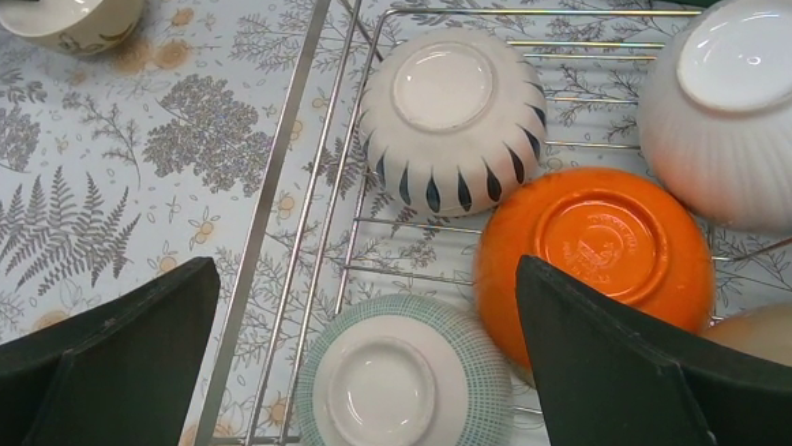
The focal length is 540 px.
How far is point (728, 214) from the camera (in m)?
0.236
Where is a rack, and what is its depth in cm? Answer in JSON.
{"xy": [337, 270], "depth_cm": 34.2}
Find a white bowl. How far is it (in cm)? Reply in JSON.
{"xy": [453, 105], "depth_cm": 27.5}
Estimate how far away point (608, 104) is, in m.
0.340
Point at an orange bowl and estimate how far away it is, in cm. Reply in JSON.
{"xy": [610, 228], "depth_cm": 23.3}
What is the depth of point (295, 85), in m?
0.266
